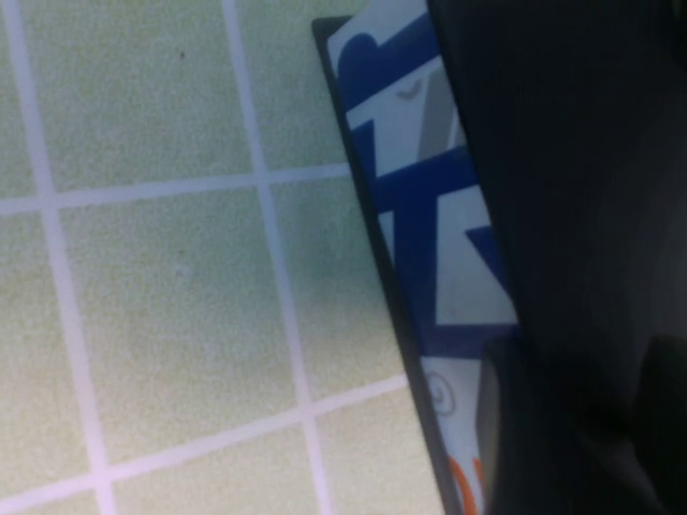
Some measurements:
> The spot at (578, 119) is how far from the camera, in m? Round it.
~0.11 m
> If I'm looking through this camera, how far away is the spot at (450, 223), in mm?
~116 mm
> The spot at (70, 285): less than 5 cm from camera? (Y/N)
N
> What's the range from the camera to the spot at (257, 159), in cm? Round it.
~13 cm
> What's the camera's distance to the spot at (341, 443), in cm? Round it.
~13 cm
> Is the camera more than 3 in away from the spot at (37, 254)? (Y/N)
Y
